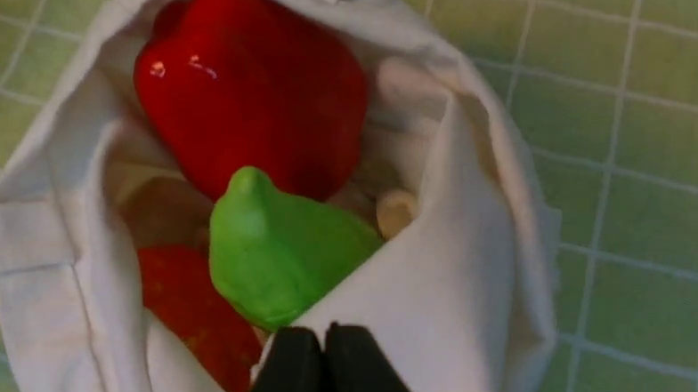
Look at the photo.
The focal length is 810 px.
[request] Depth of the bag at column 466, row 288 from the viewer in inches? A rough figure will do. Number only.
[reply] 8
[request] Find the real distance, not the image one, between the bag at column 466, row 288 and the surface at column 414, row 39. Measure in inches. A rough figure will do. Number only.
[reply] 3
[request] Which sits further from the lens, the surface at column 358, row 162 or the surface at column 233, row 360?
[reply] surface at column 358, row 162
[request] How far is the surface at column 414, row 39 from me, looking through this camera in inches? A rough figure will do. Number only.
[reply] 10
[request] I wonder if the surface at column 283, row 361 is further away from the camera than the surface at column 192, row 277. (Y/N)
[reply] N
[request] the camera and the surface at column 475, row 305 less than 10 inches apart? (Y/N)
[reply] Y
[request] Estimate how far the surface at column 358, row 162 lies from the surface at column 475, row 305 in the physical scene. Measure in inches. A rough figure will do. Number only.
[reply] 5
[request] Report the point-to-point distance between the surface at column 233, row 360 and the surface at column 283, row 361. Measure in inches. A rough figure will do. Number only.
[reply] 7
